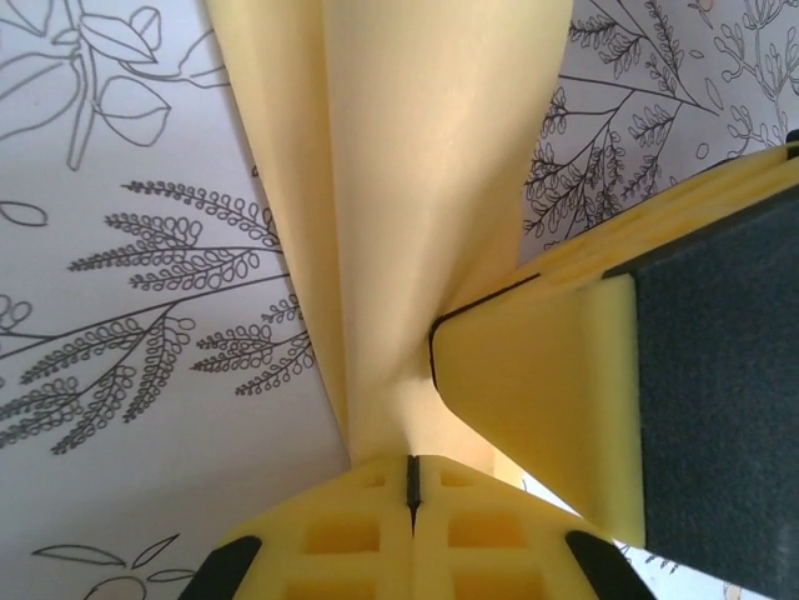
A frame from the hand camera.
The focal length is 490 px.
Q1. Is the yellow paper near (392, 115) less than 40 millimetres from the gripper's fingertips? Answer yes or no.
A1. no

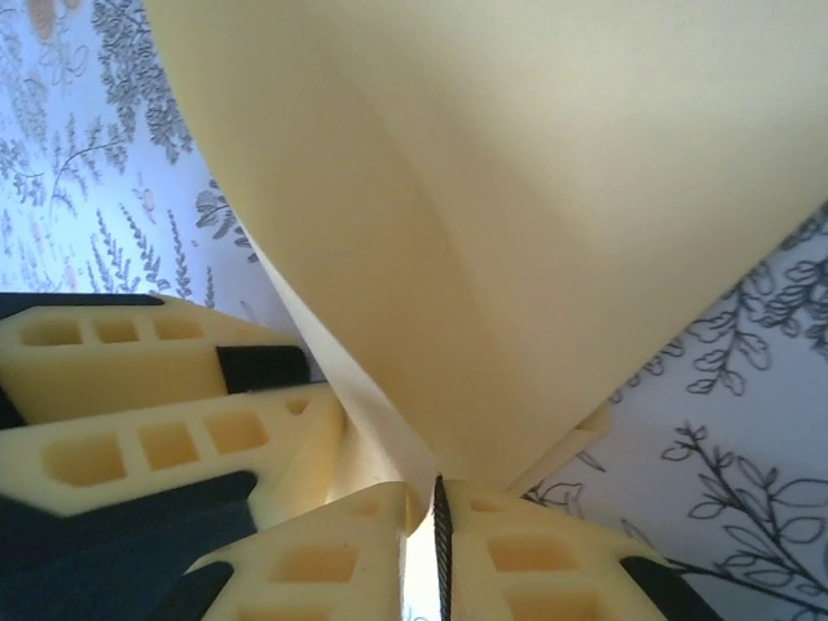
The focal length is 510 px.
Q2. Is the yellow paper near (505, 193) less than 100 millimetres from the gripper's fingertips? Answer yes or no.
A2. yes

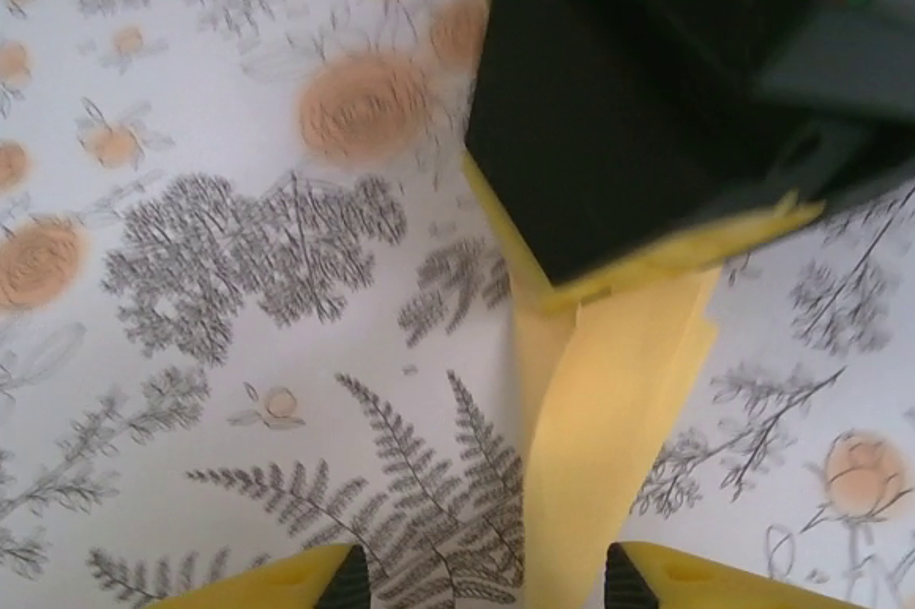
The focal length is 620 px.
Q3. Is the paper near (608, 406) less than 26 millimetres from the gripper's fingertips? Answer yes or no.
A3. no

